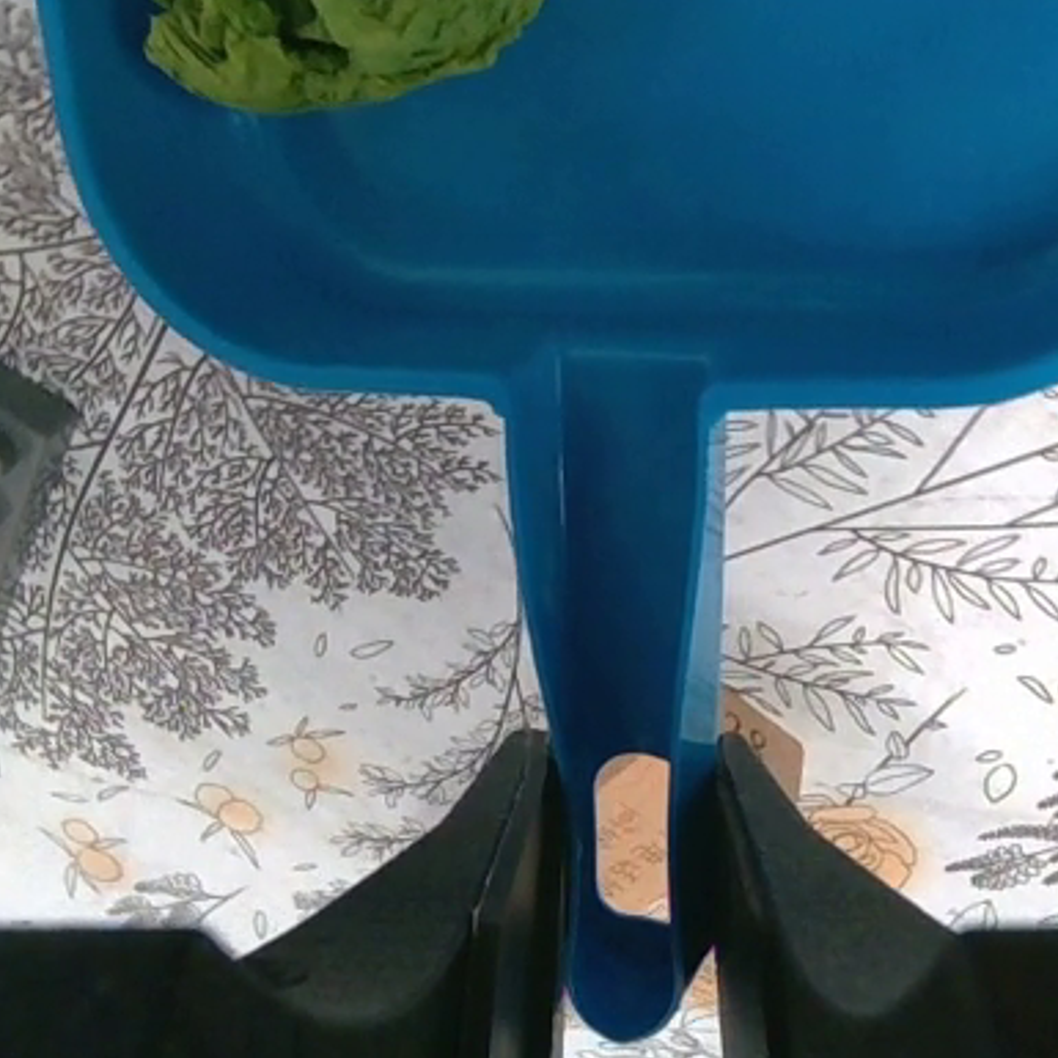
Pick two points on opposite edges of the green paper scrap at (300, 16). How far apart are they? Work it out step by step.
True size ≈ 3.7 cm
Edge pixels: (158, 16), (534, 16)
Size in the image = 534 − 158 = 376 px
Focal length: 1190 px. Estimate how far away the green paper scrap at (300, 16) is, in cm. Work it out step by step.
Distance = focal length × true size ÷ size in the image = 1190 × 3.7 ÷ 376 = 11.7 cm
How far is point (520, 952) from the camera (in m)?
0.109
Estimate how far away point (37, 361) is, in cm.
18.4
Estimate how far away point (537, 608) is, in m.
0.121
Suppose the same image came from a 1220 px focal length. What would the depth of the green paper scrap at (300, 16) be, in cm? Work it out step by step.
Distance = focal length × true size ÷ size in the image = 1220 × 3.7 ÷ 376 = 12.0 cm
